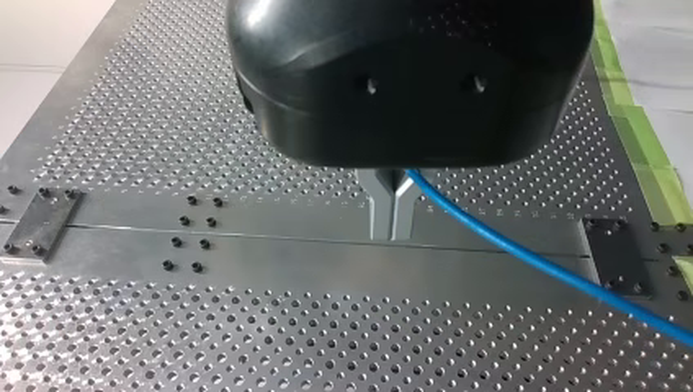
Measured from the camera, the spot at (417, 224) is 56.0 centimeters away.
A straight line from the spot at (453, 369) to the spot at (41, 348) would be 37.9 centimeters long.
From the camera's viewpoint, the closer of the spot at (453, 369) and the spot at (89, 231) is the spot at (453, 369).
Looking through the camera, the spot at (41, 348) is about 46.0 centimeters away.
